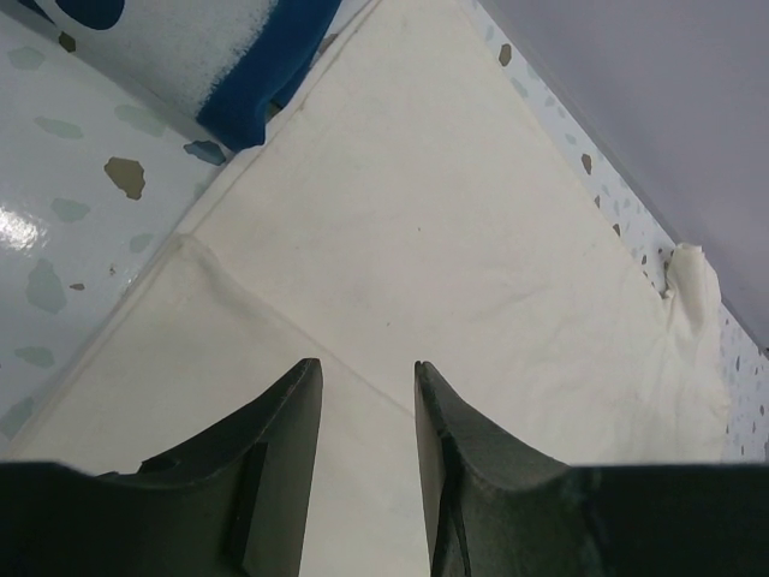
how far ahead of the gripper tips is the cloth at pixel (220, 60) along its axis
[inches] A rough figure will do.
5 in

